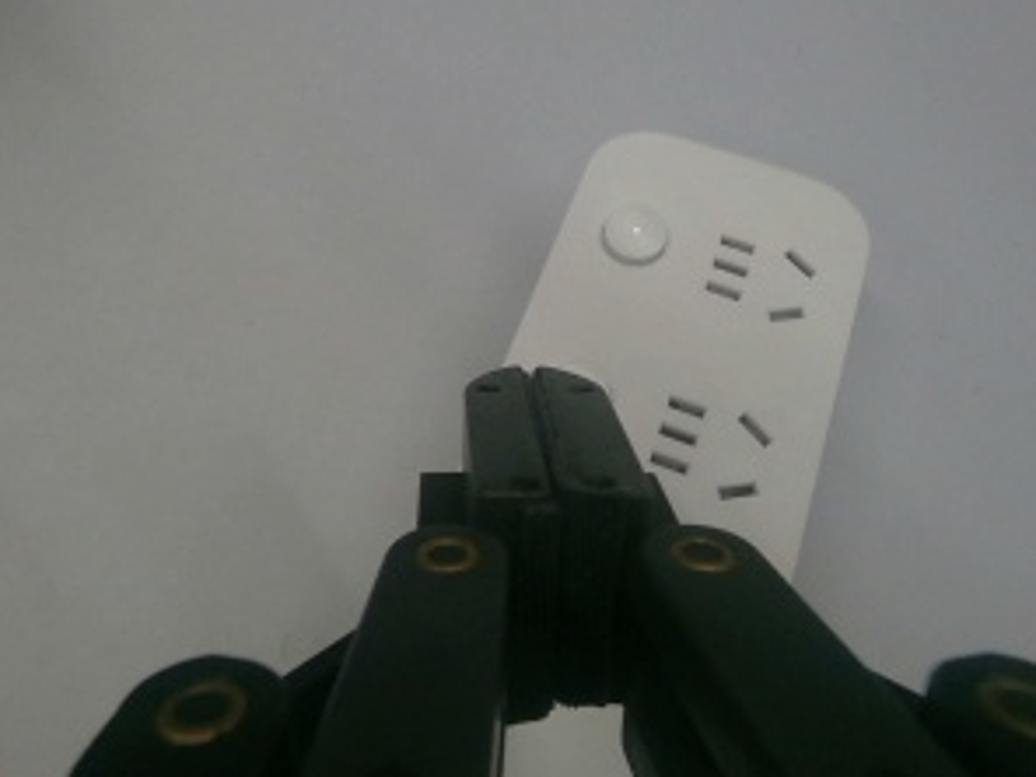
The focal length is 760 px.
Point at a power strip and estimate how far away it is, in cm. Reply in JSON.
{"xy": [698, 288], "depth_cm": 16.4}
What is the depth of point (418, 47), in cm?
23.4
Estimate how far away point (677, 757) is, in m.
0.064
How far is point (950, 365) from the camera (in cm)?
19.1
